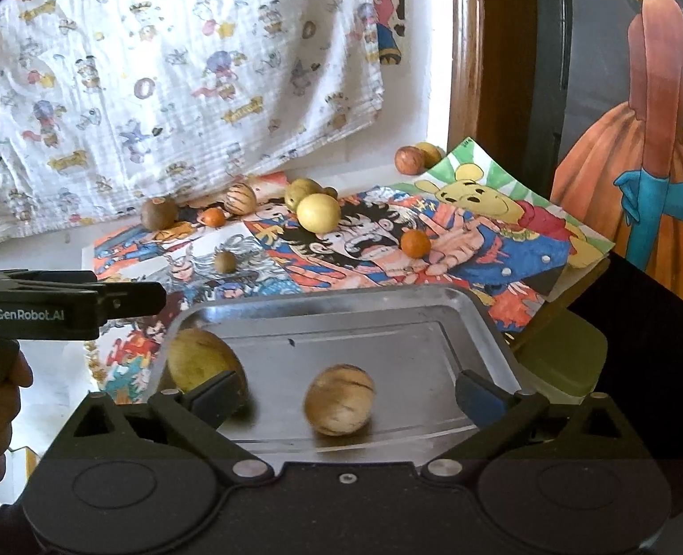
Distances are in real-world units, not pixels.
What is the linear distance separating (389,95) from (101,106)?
55.3 cm

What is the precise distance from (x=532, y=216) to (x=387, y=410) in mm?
451

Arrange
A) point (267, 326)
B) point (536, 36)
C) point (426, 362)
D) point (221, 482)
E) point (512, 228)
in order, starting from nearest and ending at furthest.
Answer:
point (221, 482)
point (426, 362)
point (267, 326)
point (512, 228)
point (536, 36)

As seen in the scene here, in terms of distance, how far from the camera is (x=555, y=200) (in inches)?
27.46

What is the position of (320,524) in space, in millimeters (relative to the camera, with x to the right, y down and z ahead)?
(-4, 38, 41)

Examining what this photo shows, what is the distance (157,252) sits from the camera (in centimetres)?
43.8

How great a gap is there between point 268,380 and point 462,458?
0.228 metres

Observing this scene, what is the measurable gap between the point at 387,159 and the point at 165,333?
0.587 m

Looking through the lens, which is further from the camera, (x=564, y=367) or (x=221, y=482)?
(x=564, y=367)

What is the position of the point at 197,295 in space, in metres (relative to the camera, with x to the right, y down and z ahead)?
(-0.161, 0.018, 0.347)

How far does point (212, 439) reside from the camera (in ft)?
0.208

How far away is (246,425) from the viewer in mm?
226

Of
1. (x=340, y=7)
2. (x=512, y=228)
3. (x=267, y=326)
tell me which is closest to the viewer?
(x=267, y=326)

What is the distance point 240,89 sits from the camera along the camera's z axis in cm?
45.8

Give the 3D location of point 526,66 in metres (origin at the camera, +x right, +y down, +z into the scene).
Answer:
(0.428, -0.503, 0.576)

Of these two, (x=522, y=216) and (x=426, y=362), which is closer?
(x=426, y=362)

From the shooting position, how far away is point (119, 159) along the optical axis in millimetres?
421

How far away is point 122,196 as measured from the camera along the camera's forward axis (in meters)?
0.456

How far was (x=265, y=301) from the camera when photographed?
0.324 meters

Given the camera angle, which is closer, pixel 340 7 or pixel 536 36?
pixel 340 7

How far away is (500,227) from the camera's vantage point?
1.290 ft

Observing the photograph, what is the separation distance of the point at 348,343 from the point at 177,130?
426 mm

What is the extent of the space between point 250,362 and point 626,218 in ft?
2.570
